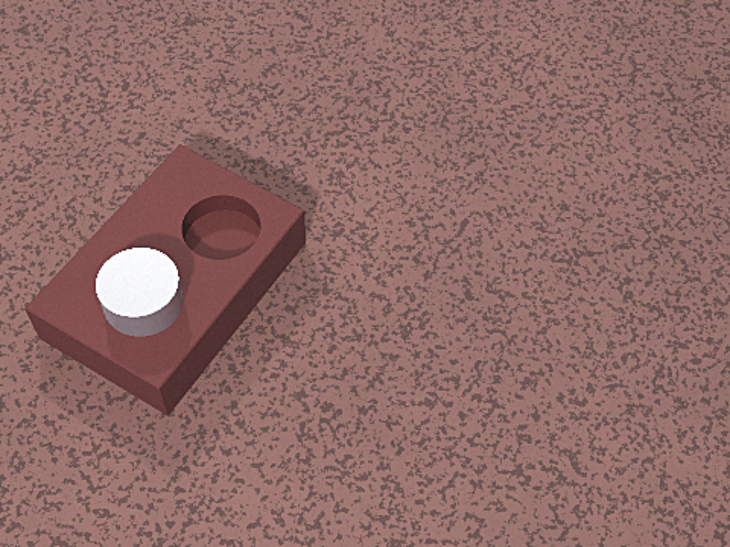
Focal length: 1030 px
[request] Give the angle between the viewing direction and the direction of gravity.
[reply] around 32 deg
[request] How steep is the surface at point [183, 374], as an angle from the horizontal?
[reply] around 89 deg
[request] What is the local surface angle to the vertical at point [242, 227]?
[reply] around 90 deg
